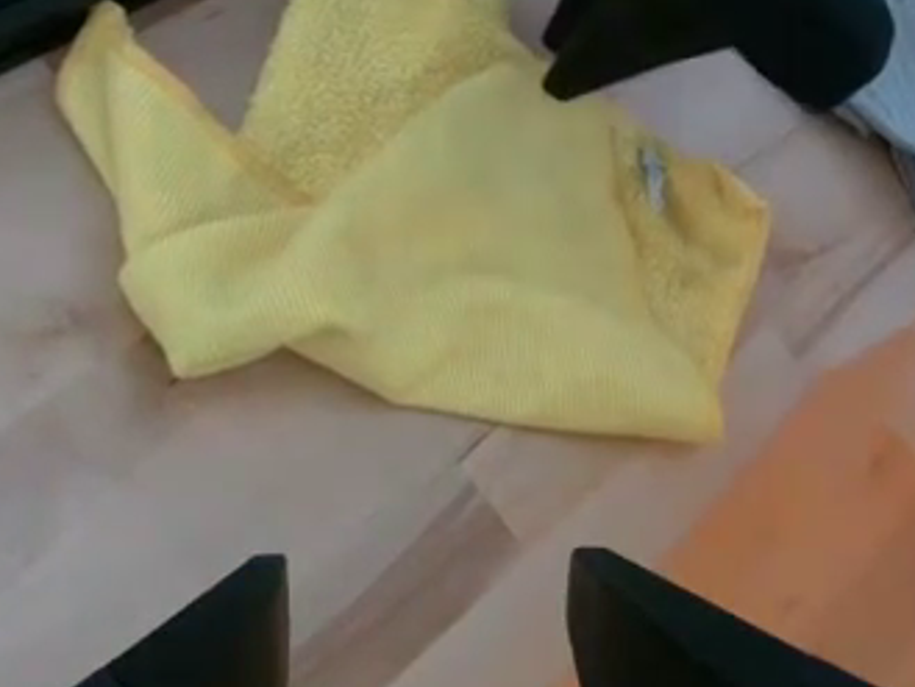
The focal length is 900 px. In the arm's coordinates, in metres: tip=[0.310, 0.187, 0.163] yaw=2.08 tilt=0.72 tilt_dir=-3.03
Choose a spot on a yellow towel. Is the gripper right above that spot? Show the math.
Yellow towel: pixel (418, 235)
Spot straight below the gripper: (194, 667)
Gap right in the image: about 0.062 m
Gap up in the image: about 0.135 m
Image right, in the arm's axes = (cos(yaw), sin(yaw)) = (cos(2.08), sin(2.08)) = (-0.487, 0.873)
Image up, in the arm's axes = (-sin(yaw), cos(yaw)) = (-0.873, -0.487)
Move = gap right * image right + gap up * image up = 0.062 * (-0.487, 0.873) + 0.135 * (-0.873, -0.487) = (-0.148, -0.012) m
Target = tip + move = (0.310, 0.187) + (-0.148, -0.012) = (0.162, 0.175) m
Distance to move = sqrt((-0.148)^2 + (-0.012)^2) = 0.148 m
Lined up (within 0.02 m)? 0.148 >= 0.02, so no
